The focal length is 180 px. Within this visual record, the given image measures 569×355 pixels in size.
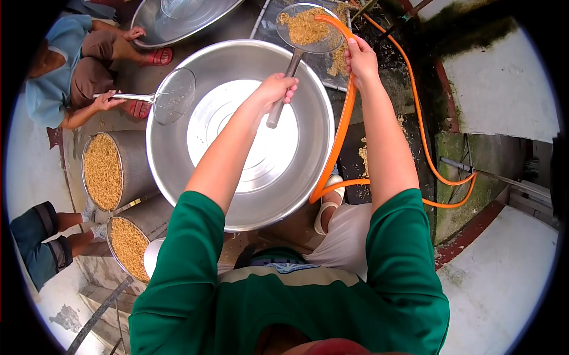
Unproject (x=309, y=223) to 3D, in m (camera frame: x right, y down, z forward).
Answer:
(0.104, 0.196, 0.772)

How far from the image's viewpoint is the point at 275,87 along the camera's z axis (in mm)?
313

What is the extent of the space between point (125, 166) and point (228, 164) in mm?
435

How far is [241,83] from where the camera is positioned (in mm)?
672

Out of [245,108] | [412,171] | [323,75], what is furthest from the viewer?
[323,75]

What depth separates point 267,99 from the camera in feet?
1.039

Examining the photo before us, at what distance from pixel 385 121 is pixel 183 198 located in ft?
1.115

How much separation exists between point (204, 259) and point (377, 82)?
1.265 ft

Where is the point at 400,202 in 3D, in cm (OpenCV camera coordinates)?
(17.2, 3.6, 23.4)

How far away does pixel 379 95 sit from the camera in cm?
25.9

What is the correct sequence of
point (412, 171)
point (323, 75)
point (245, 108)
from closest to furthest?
point (412, 171), point (245, 108), point (323, 75)

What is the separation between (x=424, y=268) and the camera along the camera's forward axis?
0.160 metres

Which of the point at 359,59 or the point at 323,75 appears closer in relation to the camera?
the point at 359,59

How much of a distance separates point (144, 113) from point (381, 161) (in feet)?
3.112

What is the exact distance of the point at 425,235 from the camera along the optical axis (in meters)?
0.198

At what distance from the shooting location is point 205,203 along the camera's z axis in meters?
0.249

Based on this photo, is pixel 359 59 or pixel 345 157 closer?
pixel 359 59

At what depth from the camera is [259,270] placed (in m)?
0.247

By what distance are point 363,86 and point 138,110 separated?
0.906 m

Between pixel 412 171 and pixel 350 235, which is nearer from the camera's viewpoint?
pixel 412 171

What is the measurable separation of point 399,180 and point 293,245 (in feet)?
2.107

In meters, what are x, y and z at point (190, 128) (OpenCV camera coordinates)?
(-0.407, -0.217, 0.687)

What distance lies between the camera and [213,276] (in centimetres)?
20.4
